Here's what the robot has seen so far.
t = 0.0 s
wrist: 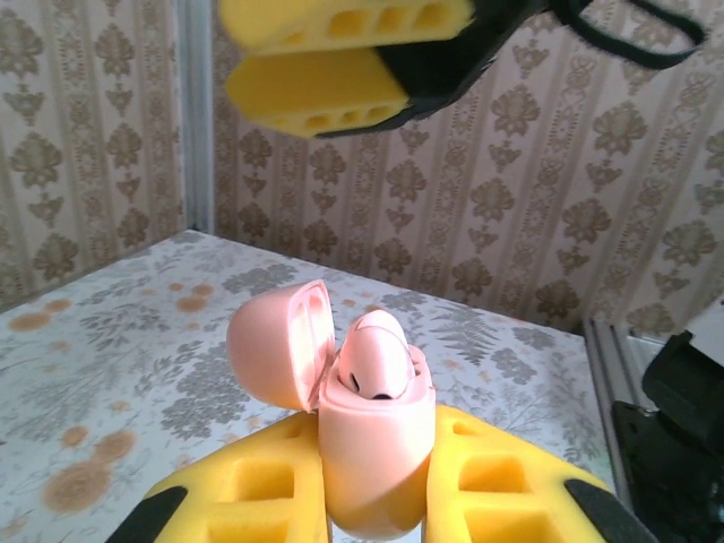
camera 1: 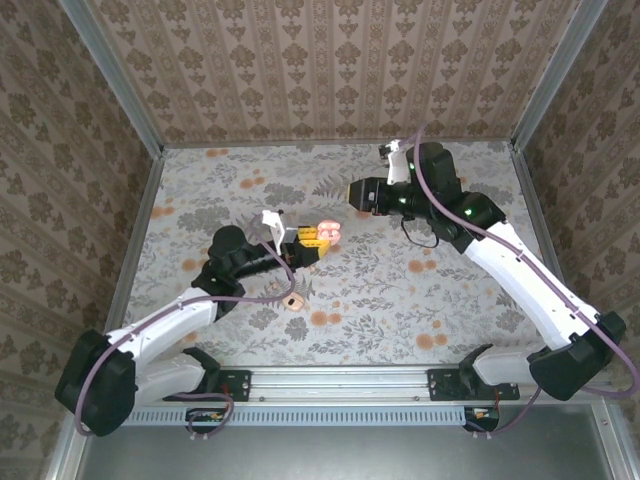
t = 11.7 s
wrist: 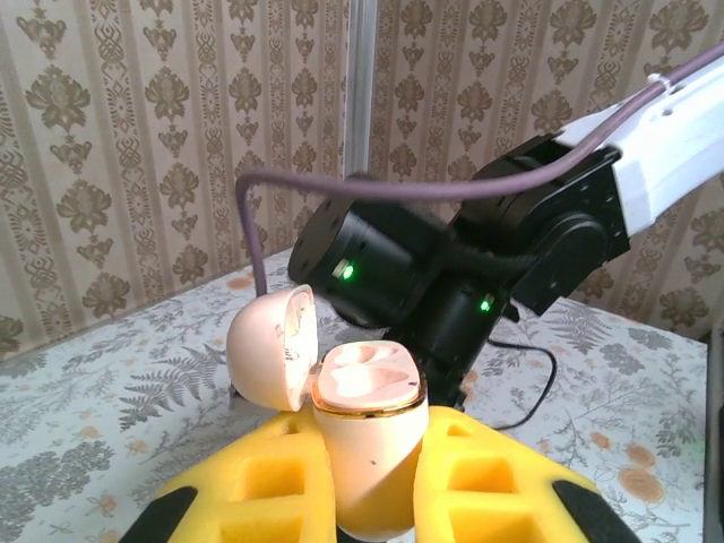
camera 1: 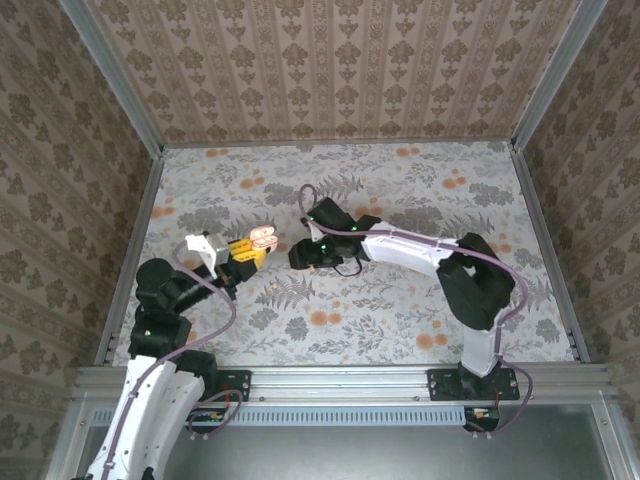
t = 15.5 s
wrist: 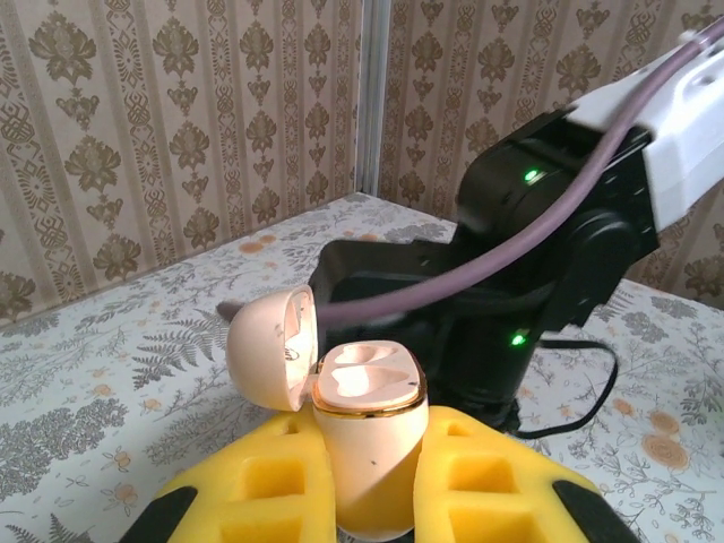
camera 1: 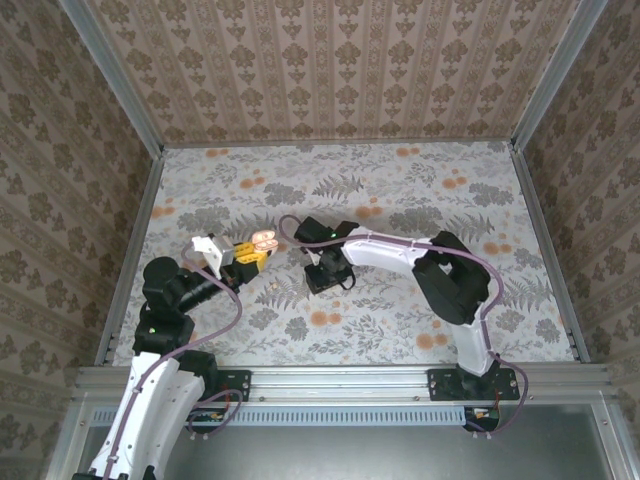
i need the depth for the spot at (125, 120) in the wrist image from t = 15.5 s 58.4 cm
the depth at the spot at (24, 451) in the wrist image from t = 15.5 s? 38.1 cm
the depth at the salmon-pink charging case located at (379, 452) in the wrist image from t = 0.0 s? 6.6 cm
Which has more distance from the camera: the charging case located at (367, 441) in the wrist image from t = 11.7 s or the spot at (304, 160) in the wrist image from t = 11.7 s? The spot at (304, 160) in the wrist image from t = 11.7 s
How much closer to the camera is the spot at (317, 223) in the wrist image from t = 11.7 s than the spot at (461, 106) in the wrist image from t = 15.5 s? 60.4 cm
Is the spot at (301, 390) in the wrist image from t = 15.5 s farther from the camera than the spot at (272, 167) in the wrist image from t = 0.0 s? No
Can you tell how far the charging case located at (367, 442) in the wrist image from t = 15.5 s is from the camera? 7.4 cm
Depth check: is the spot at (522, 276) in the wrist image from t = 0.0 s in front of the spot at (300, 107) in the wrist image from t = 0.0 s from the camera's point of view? No
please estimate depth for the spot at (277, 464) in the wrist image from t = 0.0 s 6.8 cm
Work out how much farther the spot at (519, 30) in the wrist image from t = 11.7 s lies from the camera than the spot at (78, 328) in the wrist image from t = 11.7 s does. 10.3 cm
